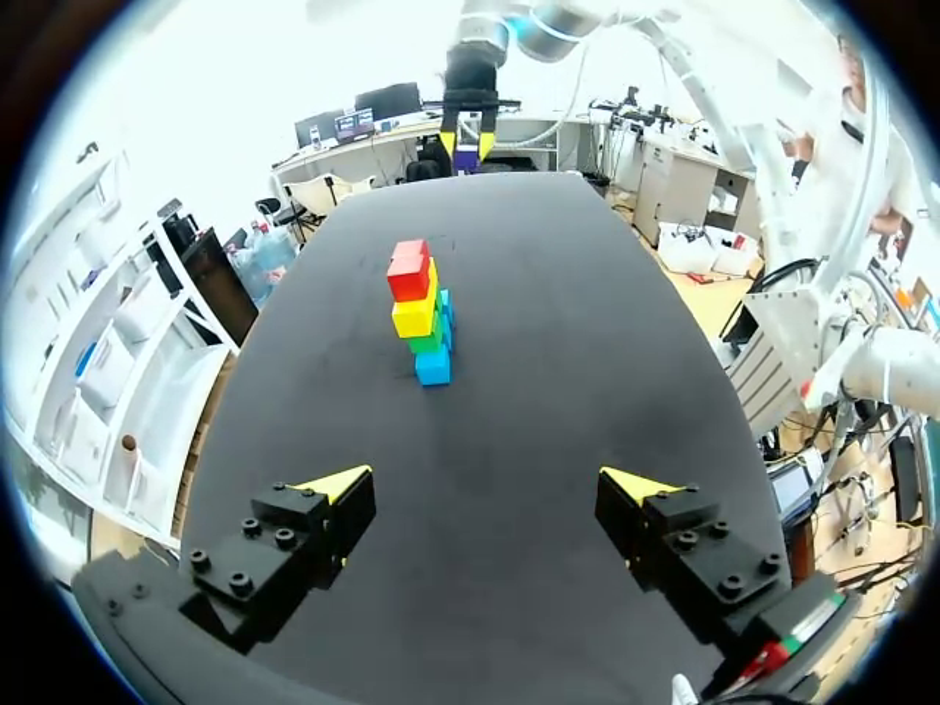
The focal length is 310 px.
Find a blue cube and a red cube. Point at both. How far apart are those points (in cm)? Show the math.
Blue cube: pixel (432, 366), depth: about 30.2 cm
Red cube: pixel (409, 272), depth: about 25.1 cm
Offset across the image: about 8.2 cm
Depth offset = 30.2 - 25.1 = 5.1 cm
Distance = sqrt(offset across the image^2 + depth offset^2) = sqrt(8.2^2 + 5.1^2) = 9.7 cm
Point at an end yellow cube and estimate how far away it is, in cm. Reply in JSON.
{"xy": [413, 316], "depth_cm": 26.6}
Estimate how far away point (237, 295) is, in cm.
149.2
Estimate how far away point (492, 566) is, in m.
0.204
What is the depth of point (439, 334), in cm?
30.9
